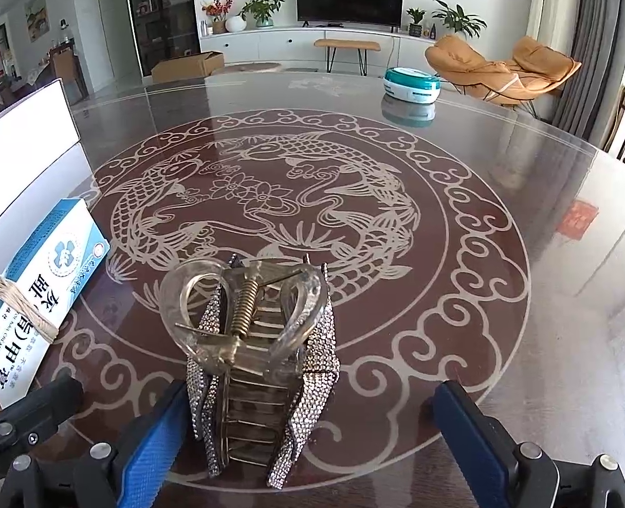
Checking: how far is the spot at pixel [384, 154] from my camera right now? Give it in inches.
approx. 9.7 in
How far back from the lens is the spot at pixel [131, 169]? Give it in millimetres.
approx. 246 mm
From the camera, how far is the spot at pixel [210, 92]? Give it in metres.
approx. 0.396 m
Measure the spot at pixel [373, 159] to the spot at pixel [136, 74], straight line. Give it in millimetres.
approx. 4688 mm
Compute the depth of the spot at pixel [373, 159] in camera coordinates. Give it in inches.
approx. 9.4 in
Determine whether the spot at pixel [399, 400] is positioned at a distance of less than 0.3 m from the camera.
yep
